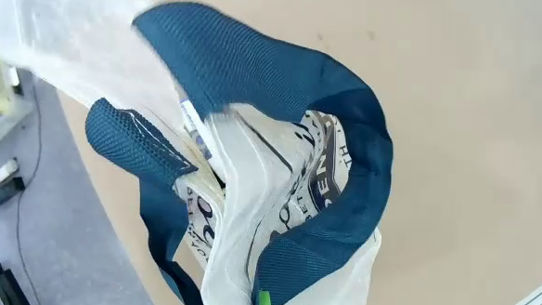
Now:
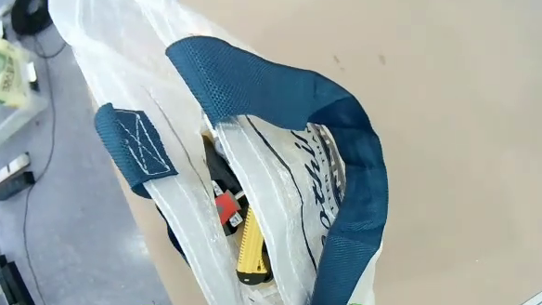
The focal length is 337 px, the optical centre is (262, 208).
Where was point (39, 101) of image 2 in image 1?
[24, 105]
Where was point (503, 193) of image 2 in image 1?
[510, 179]
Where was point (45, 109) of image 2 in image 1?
[30, 112]
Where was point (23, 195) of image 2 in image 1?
[14, 202]
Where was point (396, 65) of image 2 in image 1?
[390, 44]
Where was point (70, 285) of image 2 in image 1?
[68, 289]
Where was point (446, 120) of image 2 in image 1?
[447, 102]
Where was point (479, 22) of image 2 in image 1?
out of view
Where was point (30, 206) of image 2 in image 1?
[21, 213]
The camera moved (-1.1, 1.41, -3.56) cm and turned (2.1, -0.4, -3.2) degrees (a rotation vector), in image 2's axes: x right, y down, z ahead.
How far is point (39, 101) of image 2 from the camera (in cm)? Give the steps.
In image 1: (24, 105)
Lens distortion: too large to triangulate
Estimated depth ~ 129.8 cm
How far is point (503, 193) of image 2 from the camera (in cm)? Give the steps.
In image 1: (510, 179)
Lens distortion: too large to triangulate
Estimated depth ~ 38.6 cm
